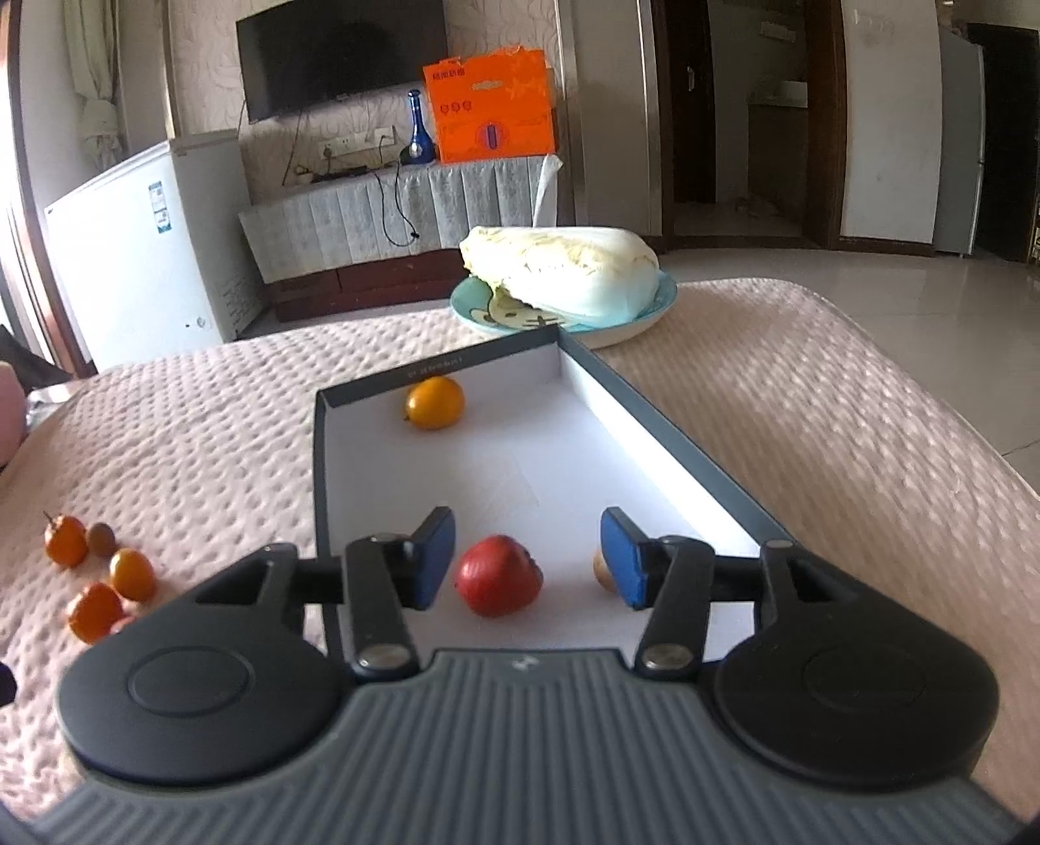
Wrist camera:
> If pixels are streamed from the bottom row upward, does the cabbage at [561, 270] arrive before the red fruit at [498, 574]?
no
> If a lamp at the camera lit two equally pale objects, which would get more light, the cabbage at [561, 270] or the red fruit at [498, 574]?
the red fruit
